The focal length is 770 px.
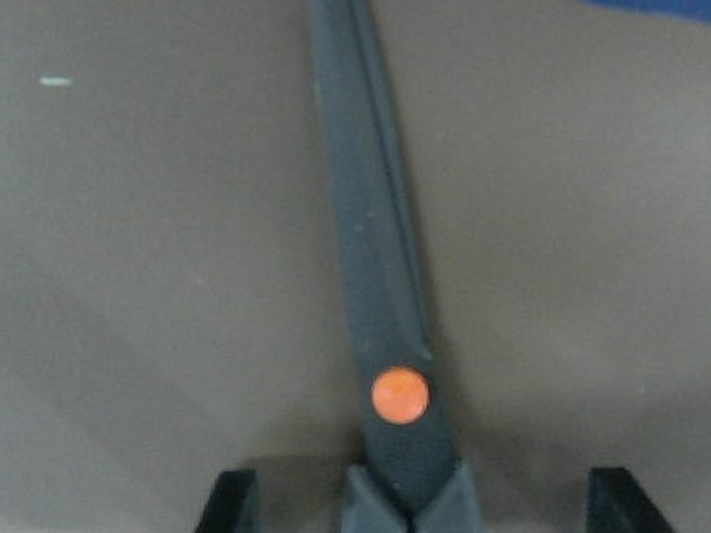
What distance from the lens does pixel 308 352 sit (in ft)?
0.47

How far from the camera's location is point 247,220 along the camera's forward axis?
139mm

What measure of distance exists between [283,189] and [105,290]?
0.04 m

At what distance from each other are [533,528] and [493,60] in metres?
0.09

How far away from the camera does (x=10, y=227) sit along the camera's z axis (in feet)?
0.46

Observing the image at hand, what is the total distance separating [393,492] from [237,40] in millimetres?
85

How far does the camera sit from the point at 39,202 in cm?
13.9

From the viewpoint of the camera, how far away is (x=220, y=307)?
0.466ft

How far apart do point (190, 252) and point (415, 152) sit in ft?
0.14

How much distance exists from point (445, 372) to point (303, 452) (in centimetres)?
3.1

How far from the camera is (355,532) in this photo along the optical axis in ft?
0.46

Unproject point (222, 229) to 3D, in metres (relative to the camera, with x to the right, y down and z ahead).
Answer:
(-0.024, -0.007, 0.139)

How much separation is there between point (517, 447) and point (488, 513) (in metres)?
0.01

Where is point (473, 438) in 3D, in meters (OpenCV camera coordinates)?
(0.023, 0.033, 0.147)

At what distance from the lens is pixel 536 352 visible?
0.469ft

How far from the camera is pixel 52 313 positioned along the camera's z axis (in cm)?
14.3

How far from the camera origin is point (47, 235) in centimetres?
14.0

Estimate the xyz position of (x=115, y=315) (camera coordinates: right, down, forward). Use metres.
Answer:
(-0.044, 0.009, 0.143)
